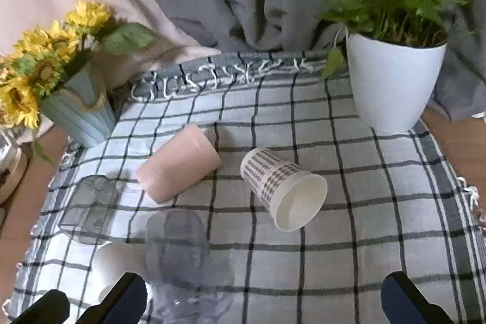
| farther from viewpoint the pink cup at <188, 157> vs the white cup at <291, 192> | pink cup |
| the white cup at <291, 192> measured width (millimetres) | 59 |
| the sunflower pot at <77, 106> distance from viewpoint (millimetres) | 422 |
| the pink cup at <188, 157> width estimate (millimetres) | 67 |
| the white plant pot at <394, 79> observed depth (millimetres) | 313 |
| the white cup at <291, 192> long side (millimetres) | 104 |
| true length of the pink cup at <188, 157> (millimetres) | 108 |
